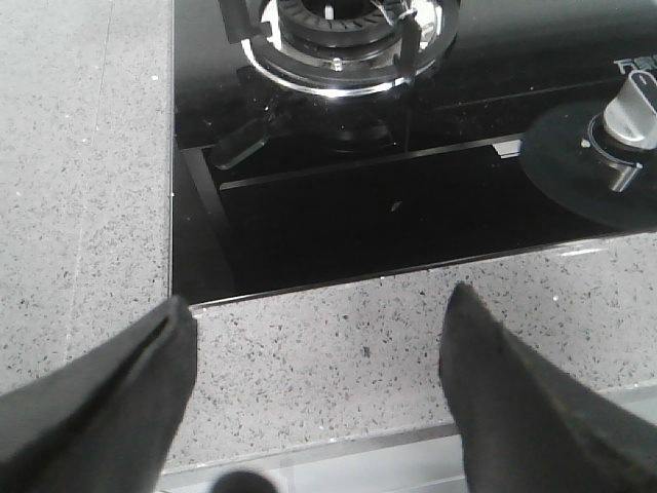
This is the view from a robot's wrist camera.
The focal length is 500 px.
What's the distance from my viewpoint to pixel (248,336)? Round it. Say it as you would aloud.
twenty-nine centimetres
Distance from camera: which is greater, pixel (116,173) or pixel (46,63)?
pixel (46,63)
distance from camera to pixel (543,214)? Round it. Say it as you would aloud.
thirty-two centimetres
Tell me how far into the scene pixel (301,114) sits, measured from the camera. Round it. Say it as you would aloud.
thirty-eight centimetres
From where this photo was taken, how far away is pixel (73,233)? Round it. Say it as you would aloud.
thirty-four centimetres
Judge whether pixel (388,178) lies more than 70 centimetres away from the camera.
nope
